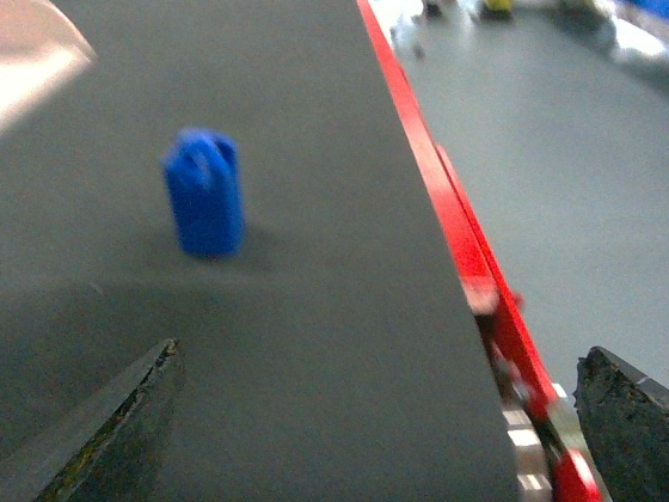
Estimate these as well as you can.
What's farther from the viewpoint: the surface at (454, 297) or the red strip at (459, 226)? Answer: the red strip at (459, 226)
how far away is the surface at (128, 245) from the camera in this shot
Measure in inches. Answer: 15.9 inches
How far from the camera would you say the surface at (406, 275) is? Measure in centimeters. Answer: 38.8 centimeters
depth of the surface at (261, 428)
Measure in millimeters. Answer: 287 millimeters
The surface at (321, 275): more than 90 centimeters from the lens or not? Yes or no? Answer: no
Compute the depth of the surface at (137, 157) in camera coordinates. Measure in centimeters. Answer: 51.4 centimeters
